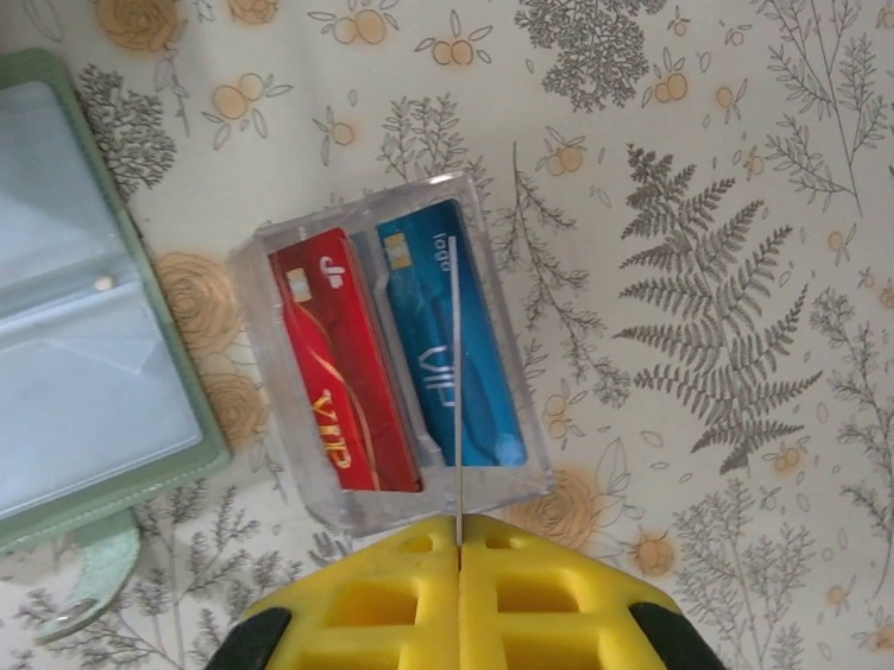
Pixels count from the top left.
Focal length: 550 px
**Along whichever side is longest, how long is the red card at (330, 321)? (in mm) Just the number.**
86

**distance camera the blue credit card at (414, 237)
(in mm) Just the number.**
166

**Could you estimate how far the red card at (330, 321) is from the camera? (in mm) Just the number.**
176

